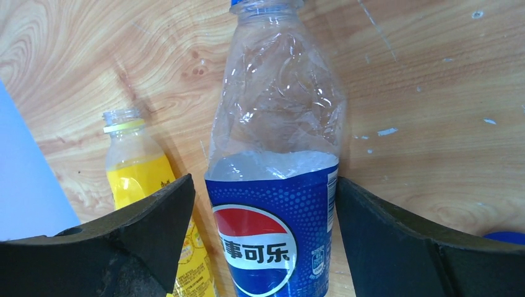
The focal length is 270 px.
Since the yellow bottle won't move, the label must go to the left in the image to meet it.
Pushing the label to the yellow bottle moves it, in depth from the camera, farther
